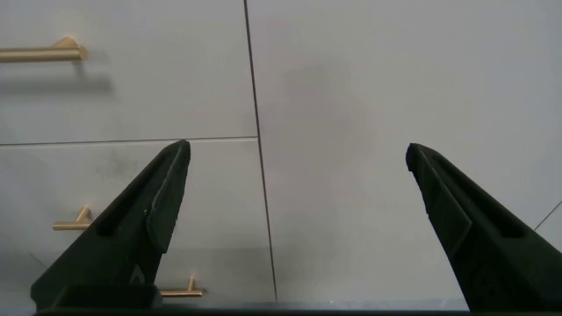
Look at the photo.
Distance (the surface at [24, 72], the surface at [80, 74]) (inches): 2.0
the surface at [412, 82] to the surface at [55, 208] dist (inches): 19.8
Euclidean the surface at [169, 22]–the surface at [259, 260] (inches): 17.1
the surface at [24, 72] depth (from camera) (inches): 10.8
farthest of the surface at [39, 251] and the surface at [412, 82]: surface at [39, 251]
